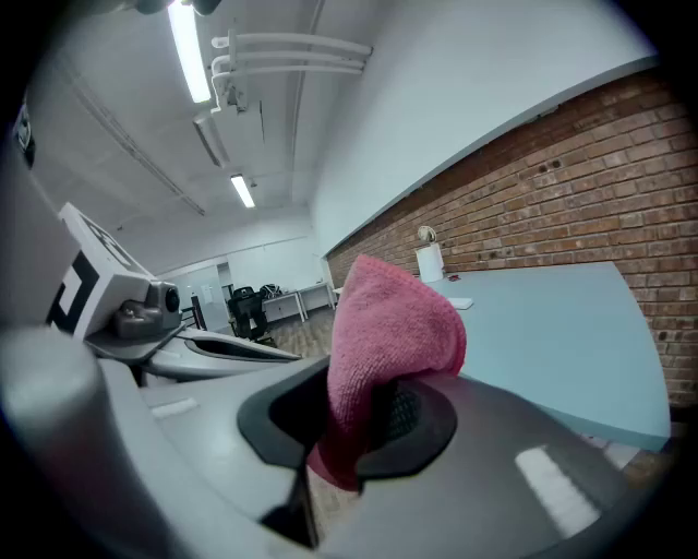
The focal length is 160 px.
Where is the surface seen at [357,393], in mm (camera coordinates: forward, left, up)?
(67, -3, -55)

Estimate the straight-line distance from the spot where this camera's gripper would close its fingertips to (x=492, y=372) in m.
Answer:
0.26

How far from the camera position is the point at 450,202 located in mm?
910

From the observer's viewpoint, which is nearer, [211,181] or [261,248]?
[211,181]

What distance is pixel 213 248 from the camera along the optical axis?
134.36 inches

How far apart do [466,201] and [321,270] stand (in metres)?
3.87

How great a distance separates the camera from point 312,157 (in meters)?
2.57

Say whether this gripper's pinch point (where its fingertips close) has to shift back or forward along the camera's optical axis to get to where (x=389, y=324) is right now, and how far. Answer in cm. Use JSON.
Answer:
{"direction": "back", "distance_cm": 2.8}

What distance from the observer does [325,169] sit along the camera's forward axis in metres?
2.44

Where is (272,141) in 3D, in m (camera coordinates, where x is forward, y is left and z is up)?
(1.934, 1.189, 1.997)

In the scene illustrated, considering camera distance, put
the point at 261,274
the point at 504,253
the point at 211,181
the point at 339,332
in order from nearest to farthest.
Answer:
1. the point at 339,332
2. the point at 504,253
3. the point at 211,181
4. the point at 261,274

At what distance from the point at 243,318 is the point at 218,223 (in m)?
3.02

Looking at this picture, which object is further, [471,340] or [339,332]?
[471,340]

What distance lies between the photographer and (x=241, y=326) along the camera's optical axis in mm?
2065

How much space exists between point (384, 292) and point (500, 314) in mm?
441

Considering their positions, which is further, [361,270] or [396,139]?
[396,139]

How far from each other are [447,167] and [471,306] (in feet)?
2.81

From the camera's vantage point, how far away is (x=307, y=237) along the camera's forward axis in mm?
4261

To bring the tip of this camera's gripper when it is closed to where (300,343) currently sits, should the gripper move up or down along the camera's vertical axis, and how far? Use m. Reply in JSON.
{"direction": "down", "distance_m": 1.009}

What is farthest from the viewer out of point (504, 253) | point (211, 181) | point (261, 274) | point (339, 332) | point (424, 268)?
point (261, 274)

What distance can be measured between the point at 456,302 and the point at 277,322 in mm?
4189

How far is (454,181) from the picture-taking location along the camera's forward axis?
2.753 ft

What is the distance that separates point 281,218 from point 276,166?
5.458ft

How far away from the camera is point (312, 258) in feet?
14.09

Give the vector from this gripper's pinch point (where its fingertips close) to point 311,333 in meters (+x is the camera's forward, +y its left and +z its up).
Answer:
(2.611, 0.686, -0.963)

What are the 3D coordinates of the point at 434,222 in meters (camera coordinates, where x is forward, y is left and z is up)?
(1.076, -0.592, 0.375)

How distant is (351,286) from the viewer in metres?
0.11
